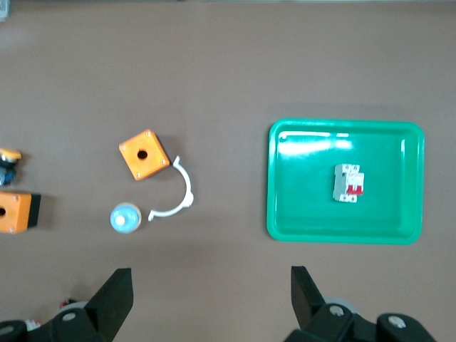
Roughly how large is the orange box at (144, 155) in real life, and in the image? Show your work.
True size ≈ 8.4 cm
Endpoints: (134, 137), (154, 173)
Size in the image = √((154 - 134)² + (173 - 137)²) = 41 px
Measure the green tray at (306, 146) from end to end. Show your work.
True size ≈ 33.4 cm
Endpoints: (268, 179), (423, 183)
Size in the image = √((423 - 268)² + (183 - 179)²) = 155 px
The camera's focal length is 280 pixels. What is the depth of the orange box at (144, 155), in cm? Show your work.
Depth = focal length × true size / size in the image = 280 × 8.4 / 41 = 57.4 cm
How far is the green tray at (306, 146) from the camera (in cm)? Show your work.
Depth = focal length × true size / size in the image = 280 × 33.4 / 155 = 60.3 cm
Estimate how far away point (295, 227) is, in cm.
61.1
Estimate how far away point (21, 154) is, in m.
0.622
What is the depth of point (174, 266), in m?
0.619
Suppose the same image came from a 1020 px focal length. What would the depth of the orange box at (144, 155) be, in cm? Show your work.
Depth = focal length × true size / size in the image = 1020 × 8.4 / 41 = 209.0 cm
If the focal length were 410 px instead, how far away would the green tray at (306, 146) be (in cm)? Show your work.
Depth = focal length × true size / size in the image = 410 × 33.4 / 155 = 88.3 cm
